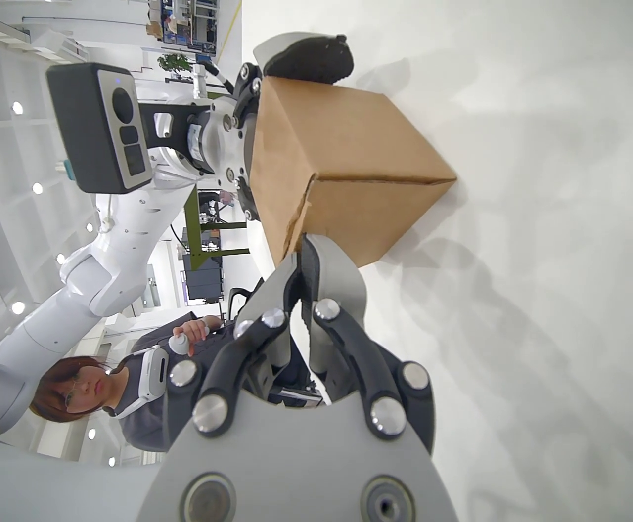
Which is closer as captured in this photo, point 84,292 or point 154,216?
point 154,216

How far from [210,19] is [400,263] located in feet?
18.30

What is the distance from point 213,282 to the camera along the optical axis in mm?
4632

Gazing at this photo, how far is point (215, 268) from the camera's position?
4.60 meters

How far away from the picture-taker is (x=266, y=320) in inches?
3.22

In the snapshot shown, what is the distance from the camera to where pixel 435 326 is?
0.454ft

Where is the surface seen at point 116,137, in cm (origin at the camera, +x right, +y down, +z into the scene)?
(-10.4, -5.8, 11.9)

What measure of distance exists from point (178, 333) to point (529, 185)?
0.89 metres

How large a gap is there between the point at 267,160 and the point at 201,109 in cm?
12.3

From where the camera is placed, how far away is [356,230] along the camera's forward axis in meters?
0.13

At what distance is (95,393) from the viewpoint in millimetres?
623

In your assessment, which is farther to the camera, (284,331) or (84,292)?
(84,292)

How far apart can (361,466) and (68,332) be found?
507mm

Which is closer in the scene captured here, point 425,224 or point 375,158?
point 375,158

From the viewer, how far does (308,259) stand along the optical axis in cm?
10.8

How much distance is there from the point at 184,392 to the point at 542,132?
15.1 cm

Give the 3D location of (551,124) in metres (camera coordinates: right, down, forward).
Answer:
(0.090, -0.046, 0.079)

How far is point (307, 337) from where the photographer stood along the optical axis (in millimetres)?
335

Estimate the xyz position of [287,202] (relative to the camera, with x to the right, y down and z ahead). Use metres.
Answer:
(-0.012, -0.022, 0.117)

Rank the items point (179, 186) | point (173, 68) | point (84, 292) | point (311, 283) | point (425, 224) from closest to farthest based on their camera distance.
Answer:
1. point (311, 283)
2. point (425, 224)
3. point (179, 186)
4. point (84, 292)
5. point (173, 68)

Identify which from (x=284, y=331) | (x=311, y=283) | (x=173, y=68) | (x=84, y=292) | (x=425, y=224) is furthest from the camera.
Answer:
(x=173, y=68)

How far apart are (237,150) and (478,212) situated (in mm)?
162

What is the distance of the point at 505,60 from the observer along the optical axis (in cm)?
9.0
